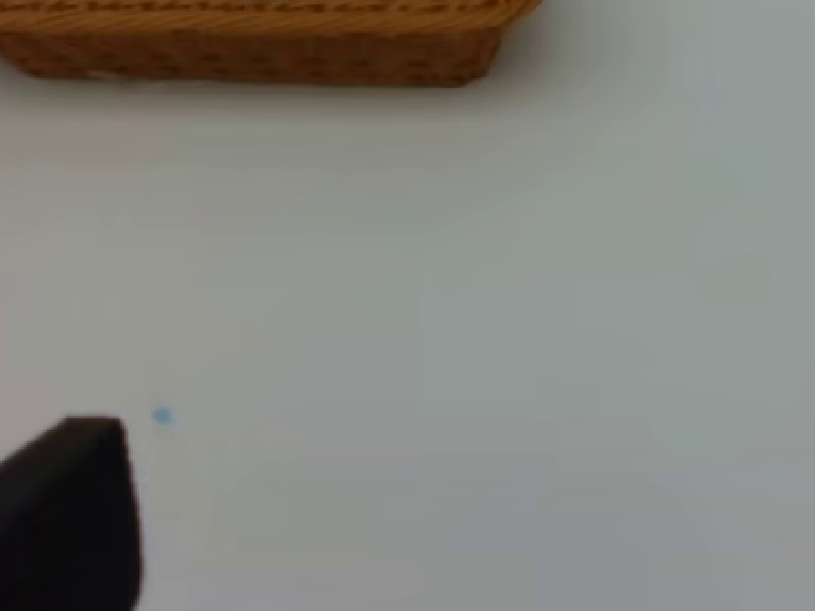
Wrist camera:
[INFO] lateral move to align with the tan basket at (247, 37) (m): 0.130 left
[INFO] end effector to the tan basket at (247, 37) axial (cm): 37.7
